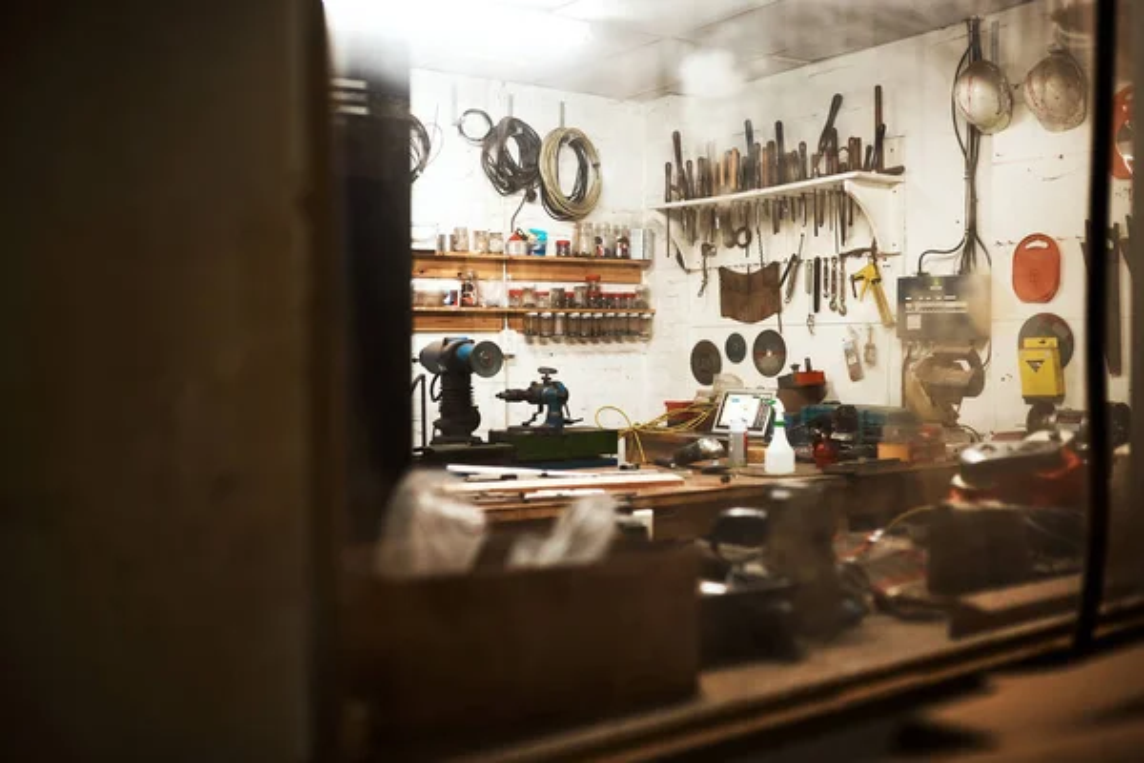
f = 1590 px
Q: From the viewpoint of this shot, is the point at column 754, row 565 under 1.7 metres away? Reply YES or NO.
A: NO
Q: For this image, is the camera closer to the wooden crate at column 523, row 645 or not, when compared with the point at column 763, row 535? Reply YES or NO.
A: YES
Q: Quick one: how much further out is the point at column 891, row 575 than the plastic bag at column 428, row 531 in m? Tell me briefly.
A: Around 0.53 metres deeper.
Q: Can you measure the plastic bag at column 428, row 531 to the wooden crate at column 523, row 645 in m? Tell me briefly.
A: Roughly 0.27 metres in a straight line.
